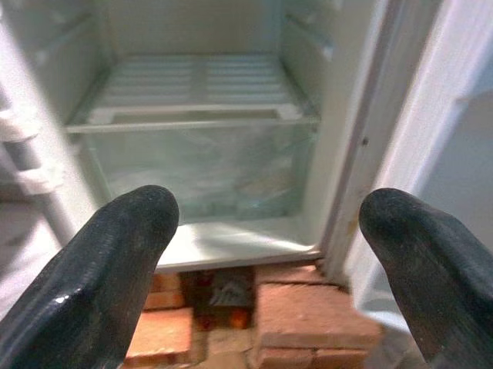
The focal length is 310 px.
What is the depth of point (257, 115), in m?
0.486
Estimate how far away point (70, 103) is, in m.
0.474
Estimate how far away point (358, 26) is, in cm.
36.8
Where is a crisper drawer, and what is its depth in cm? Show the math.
Pixel: (242, 172)
Edges: (101, 180), (307, 169)
Span in pixels = sqrt((307 - 101)**2 + (180 - 169)**2) = 206 px
Real span ~ 35.9 cm
Distance = focal length * real span / span in pixels = 310 * 35.9 / 206 = 54.0 cm
